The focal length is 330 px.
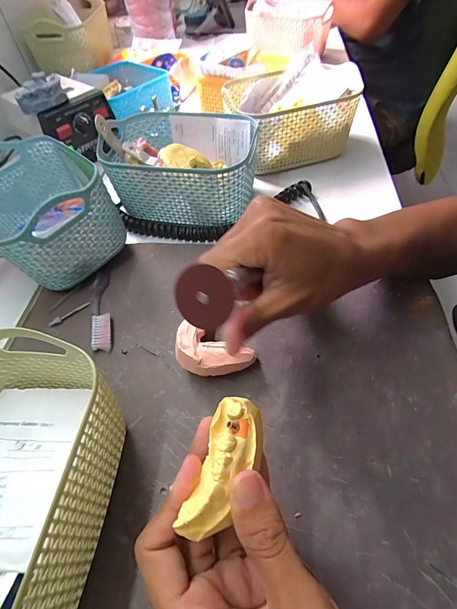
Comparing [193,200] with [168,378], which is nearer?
[168,378]

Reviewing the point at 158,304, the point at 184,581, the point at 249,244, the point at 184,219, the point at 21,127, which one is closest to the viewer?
the point at 184,581

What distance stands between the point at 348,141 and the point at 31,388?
50.3 cm

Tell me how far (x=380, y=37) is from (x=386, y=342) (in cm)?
99.3

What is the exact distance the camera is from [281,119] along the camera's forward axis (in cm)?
38.7

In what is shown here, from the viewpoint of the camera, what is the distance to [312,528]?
20.7 centimetres

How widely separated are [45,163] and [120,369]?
0.274 metres

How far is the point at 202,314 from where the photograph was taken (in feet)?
0.548

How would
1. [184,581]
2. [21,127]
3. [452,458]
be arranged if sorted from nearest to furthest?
[184,581]
[452,458]
[21,127]

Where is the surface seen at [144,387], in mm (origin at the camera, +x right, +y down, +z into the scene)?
(-70, 69, 273)

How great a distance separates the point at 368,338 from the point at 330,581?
17.3cm

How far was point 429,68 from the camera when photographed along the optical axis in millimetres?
902

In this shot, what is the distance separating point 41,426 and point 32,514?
0.189 ft

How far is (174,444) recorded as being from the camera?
0.243 meters

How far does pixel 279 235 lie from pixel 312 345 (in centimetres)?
12.6

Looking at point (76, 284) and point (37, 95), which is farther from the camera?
point (37, 95)

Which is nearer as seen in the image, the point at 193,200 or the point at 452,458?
the point at 452,458

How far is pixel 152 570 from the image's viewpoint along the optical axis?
148 millimetres

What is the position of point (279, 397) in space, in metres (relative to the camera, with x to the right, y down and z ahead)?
(0.040, 0.074, 0.261)

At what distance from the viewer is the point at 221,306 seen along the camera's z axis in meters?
0.163

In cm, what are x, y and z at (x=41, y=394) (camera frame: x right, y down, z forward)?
(-13.6, 6.5, 24.0)

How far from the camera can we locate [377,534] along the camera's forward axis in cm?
20.4

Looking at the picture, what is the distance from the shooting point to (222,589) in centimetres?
15.7
